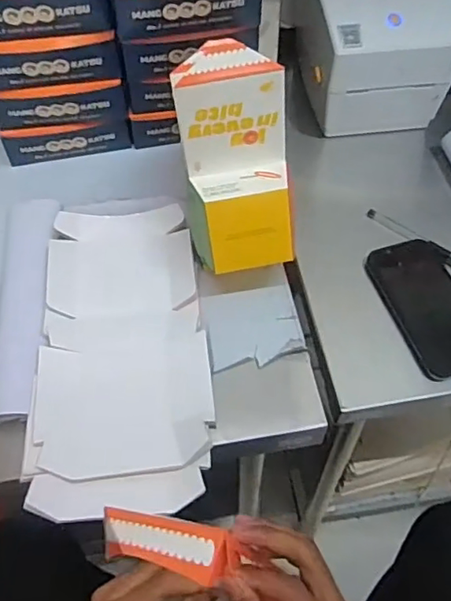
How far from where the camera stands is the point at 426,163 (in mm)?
846

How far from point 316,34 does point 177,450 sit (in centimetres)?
57.0

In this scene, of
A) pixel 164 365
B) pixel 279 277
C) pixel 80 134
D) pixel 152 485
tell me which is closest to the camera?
pixel 152 485

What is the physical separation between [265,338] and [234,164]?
0.655ft

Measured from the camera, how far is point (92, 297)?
66.3 cm

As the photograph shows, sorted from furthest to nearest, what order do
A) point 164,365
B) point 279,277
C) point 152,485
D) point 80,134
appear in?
1. point 80,134
2. point 279,277
3. point 164,365
4. point 152,485

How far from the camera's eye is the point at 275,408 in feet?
2.016

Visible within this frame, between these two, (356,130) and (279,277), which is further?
(356,130)

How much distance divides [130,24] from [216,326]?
371mm

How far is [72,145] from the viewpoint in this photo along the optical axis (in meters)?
0.804

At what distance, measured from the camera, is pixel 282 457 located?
4.308ft

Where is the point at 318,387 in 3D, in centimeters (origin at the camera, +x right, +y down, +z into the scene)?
(10.2, 9.5, 63.0)

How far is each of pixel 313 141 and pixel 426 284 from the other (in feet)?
1.042

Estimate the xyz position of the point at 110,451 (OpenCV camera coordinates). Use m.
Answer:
(-0.114, 0.149, 0.573)

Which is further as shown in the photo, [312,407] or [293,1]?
[293,1]

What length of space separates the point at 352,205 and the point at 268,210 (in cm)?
28.1

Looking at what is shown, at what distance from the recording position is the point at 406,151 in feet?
2.749

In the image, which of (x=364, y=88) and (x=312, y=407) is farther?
(x=364, y=88)

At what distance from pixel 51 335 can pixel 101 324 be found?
2.21 inches

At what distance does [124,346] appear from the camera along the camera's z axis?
63.7 centimetres

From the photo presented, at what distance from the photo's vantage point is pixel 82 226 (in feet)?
2.291

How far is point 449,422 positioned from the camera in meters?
0.893

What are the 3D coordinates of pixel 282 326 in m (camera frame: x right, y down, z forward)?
(0.067, 0.029, 0.661)
